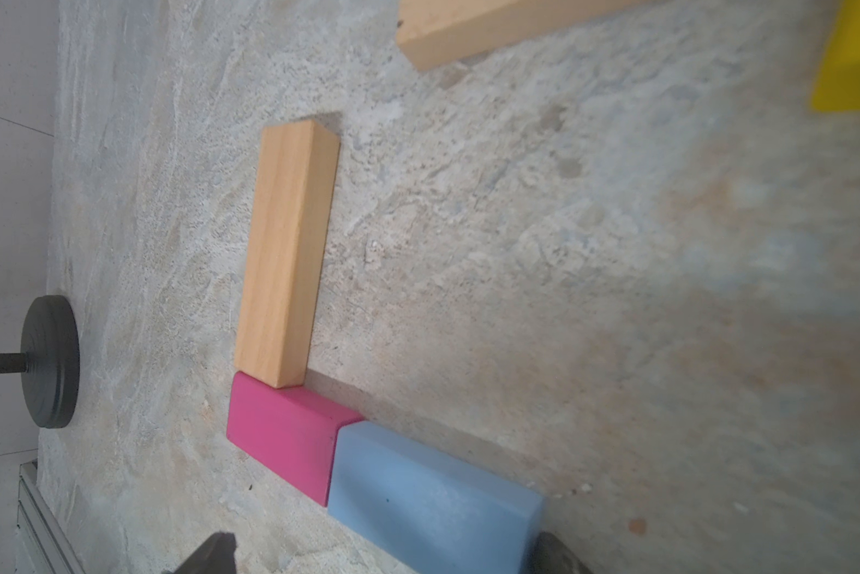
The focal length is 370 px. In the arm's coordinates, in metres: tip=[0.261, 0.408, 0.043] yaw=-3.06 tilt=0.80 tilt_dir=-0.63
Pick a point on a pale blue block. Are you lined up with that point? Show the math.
Pale blue block: pixel (433, 513)
Spot straight below the gripper: (405, 531)
Offset right in the image ≈ 0.009 m
Offset up in the image ≈ 0.006 m
Image right, in the arm's axes = (cos(yaw), sin(yaw)) = (cos(-3.06), sin(-3.06)) = (-0.997, -0.082)
Image up, in the arm's axes = (-sin(yaw), cos(yaw)) = (0.082, -0.997)
Move = offset right × image right + offset up × image up = 0.009 × (-0.997, -0.082) + 0.006 × (0.082, -0.997) = (-0.008, -0.007) m
New position = tip + move = (0.261, 0.408) + (-0.008, -0.007) = (0.253, 0.401) m
Length of the move = √((-0.008)² + (-0.007)²) = 0.011 m
Lined up (within 0.02 m)? 0.011 < 0.02, so yes
